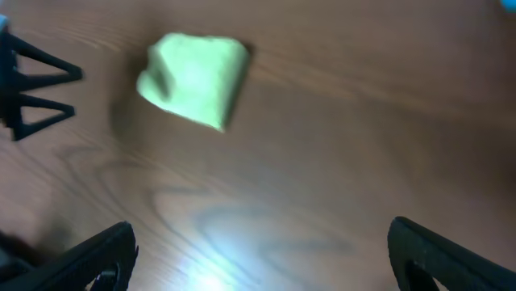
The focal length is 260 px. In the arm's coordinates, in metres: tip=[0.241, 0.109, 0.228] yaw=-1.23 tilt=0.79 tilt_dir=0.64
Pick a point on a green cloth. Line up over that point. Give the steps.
Green cloth: pixel (189, 80)
Going straight down, the gripper lands at: (311, 234)
Gap right in the image ≈ -0.163 m
Gap up in the image ≈ 0.213 m
Image right, in the arm's axes = (cos(yaw), sin(yaw)) = (cos(-1.23), sin(-1.23)) = (0.334, -0.942)
Image up, in the arm's axes = (-sin(yaw), cos(yaw)) = (0.942, 0.334)
Move = gap right × image right + gap up × image up = -0.163 × (0.334, -0.942) + 0.213 × (0.942, 0.334) = (0.146, 0.225) m
Target = tip + move = (0.241, 0.109) + (0.146, 0.225) = (0.387, 0.334) m
Length of the move = √(0.146² + 0.225²) = 0.268 m
Lined up before moving (within 0.02 m)? 0.268 ≥ 0.02, so no
